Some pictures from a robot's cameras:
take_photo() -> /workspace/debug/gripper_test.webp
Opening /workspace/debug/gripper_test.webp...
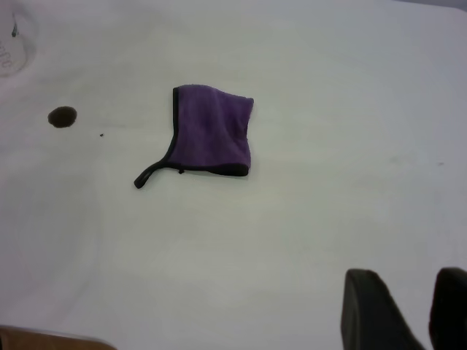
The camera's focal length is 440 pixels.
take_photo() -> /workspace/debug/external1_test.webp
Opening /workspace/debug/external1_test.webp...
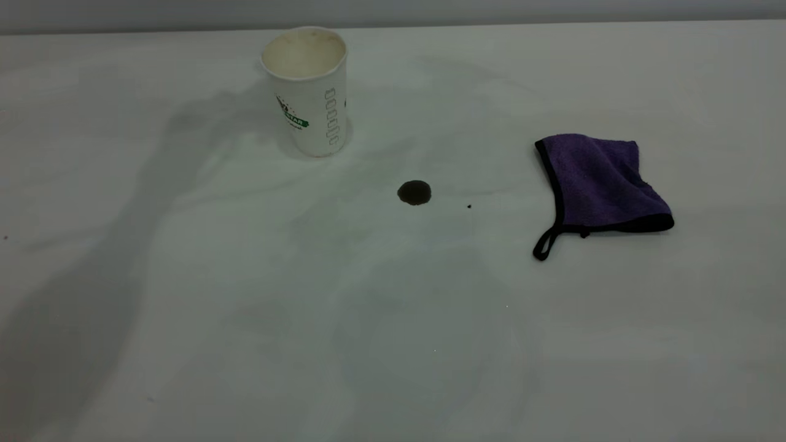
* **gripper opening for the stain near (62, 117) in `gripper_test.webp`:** 3.7cm
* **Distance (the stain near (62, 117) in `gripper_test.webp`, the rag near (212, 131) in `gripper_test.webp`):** 19.9cm
